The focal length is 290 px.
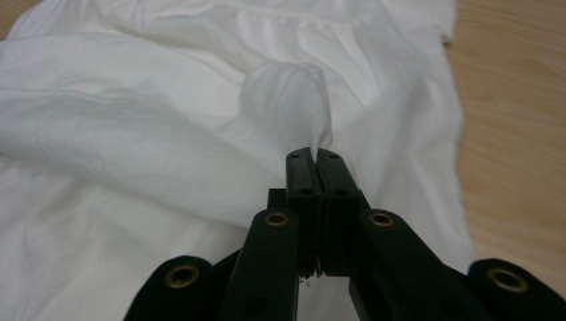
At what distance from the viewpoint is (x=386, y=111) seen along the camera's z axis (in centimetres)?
22.9

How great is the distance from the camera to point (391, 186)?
19.6 centimetres

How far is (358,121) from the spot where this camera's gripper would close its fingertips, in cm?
13.2

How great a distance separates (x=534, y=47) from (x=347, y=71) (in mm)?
205

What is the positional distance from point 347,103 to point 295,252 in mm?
195

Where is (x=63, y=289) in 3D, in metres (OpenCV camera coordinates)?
(-0.132, 0.078, 0.173)

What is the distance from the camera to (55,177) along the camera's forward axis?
0.700 feet

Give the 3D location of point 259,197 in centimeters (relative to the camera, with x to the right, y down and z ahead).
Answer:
(-1.5, 2.5, 19.4)

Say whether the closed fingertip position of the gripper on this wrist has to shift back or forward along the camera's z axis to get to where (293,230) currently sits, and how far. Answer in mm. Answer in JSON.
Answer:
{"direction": "back", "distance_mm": 44}

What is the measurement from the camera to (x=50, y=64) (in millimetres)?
267

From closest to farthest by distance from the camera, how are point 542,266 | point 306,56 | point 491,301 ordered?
point 491,301 < point 542,266 < point 306,56

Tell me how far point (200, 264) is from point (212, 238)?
0.136 meters

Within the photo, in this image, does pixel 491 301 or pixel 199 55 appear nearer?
pixel 491 301

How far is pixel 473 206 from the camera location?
0.200m

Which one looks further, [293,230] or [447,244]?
[447,244]

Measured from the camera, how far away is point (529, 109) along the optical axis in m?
0.246

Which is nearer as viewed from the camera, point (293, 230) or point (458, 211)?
point (293, 230)

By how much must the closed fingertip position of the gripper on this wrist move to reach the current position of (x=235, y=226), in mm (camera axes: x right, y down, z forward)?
(-40, 38, 82)

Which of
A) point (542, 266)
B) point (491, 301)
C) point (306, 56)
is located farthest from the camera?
point (306, 56)

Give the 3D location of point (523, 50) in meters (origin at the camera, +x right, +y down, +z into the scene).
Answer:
(0.245, -0.112, 0.293)

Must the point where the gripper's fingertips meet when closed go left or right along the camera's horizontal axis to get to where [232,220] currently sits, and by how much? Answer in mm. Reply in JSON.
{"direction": "left", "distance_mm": 41}

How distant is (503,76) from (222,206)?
28.2 cm

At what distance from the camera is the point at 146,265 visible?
0.595 feet

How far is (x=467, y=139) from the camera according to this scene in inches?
9.08

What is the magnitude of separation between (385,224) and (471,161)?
0.628 feet

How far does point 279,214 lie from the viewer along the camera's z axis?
0.075 m

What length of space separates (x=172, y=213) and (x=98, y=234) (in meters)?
0.050
